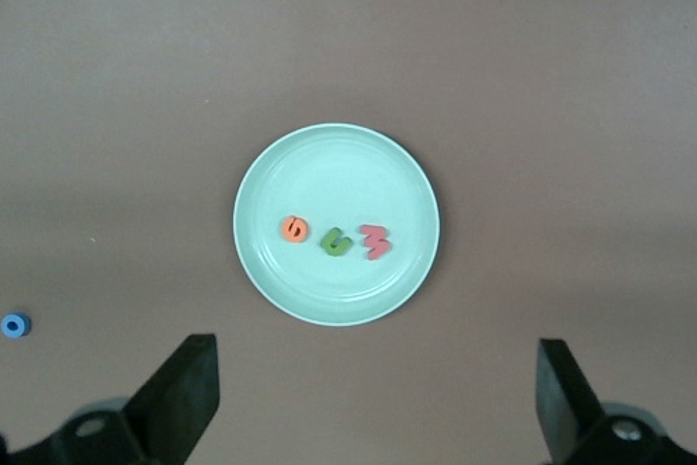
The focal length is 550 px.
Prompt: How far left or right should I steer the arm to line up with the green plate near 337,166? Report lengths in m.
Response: 0.064 m to the left.

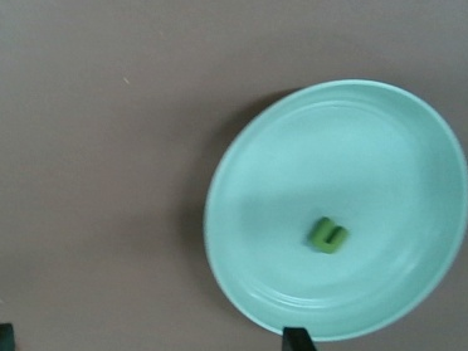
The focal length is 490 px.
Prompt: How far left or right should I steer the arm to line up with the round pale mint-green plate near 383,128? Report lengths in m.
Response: 0.158 m to the right.

